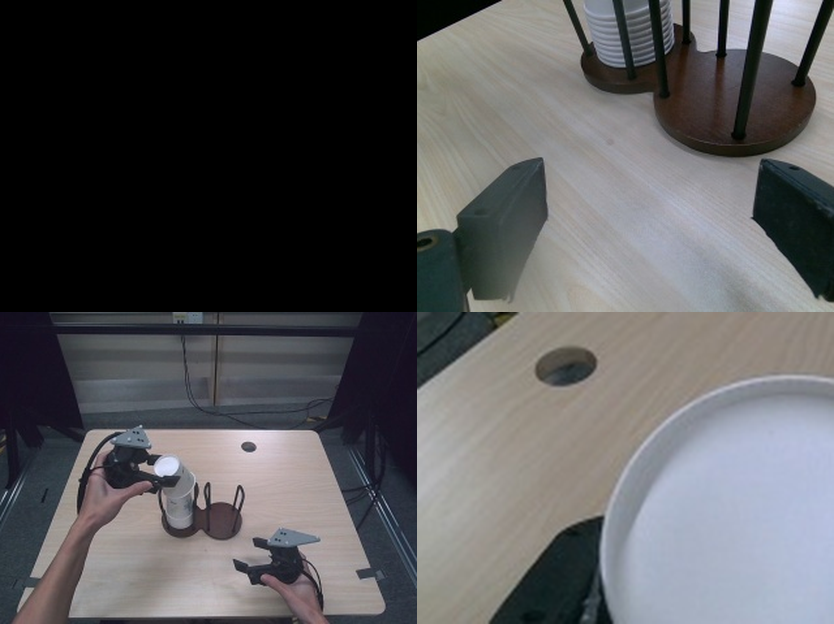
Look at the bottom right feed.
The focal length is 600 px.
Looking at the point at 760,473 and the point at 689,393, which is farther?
the point at 689,393

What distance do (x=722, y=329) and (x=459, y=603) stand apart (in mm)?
297

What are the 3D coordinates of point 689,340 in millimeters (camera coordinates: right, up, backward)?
(53, 103, -496)

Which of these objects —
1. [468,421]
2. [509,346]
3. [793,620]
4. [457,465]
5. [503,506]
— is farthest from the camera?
[509,346]

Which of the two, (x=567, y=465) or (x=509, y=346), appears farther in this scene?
(x=509, y=346)

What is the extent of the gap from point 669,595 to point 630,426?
14.35 inches

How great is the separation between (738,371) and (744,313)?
0.08 meters

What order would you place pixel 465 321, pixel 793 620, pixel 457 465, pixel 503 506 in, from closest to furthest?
pixel 793 620
pixel 503 506
pixel 457 465
pixel 465 321

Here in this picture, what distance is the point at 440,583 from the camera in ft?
1.23

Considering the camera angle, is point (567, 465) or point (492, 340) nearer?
point (567, 465)

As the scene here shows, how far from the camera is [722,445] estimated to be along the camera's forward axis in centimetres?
8.7

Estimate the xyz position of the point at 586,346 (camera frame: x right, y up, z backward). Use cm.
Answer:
(-2.9, 9.8, -50.9)

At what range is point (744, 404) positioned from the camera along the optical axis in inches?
3.47

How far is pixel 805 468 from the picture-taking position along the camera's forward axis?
83 millimetres

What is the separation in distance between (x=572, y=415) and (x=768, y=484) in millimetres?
380

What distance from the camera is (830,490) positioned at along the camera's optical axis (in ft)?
0.27

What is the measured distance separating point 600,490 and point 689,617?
12.92 inches

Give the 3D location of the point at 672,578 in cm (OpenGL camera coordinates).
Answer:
(0.6, -1.5, -8.0)

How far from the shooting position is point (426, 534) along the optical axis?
40.2cm

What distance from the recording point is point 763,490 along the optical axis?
3.27 inches

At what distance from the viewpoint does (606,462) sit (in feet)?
1.38

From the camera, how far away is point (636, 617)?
78 mm

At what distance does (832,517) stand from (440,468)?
39.0 centimetres
